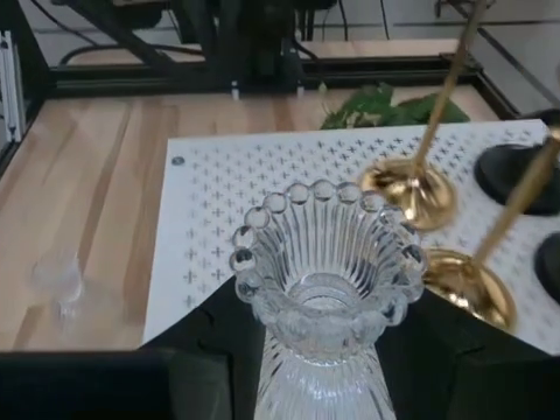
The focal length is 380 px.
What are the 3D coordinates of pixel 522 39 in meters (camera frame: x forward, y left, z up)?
(2.618, -1.685, 1.189)

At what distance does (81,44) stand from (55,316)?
537 millimetres

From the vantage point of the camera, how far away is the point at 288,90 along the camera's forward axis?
62.3cm

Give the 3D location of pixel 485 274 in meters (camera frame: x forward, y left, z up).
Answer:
(0.203, -0.112, -0.035)

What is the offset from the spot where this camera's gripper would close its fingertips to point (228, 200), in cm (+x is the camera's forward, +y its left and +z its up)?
(14.4, 4.6, 2.6)

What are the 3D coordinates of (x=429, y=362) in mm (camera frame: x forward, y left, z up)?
(66, -27, -27)

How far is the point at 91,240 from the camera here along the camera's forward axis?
41.3cm

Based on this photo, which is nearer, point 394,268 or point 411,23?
point 394,268

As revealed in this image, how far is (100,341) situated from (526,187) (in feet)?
1.135

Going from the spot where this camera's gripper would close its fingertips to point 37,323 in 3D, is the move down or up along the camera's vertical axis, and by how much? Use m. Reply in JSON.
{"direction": "down", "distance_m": 0.086}

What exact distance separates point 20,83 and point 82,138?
12.3 cm

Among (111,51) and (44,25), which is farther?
(111,51)

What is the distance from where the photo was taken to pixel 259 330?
0.284 ft

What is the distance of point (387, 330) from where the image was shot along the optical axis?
0.083 meters

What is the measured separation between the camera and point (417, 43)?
726 millimetres

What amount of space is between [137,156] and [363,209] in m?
0.473

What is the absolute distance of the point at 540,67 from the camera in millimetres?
2362

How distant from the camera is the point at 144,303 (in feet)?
1.197

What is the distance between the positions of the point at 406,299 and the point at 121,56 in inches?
28.42

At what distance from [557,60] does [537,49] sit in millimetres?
154

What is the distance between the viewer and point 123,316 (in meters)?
0.356

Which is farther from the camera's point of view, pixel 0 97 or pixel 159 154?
pixel 0 97

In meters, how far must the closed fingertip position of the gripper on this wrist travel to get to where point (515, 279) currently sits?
0.165

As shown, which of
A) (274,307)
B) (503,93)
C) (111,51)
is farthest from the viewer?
(111,51)

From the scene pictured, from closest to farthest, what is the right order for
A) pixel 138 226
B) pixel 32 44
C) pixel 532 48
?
pixel 138 226
pixel 32 44
pixel 532 48

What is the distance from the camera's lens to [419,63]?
2.163 ft

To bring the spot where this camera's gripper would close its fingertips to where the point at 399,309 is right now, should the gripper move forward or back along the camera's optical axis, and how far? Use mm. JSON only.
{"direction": "back", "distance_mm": 36}
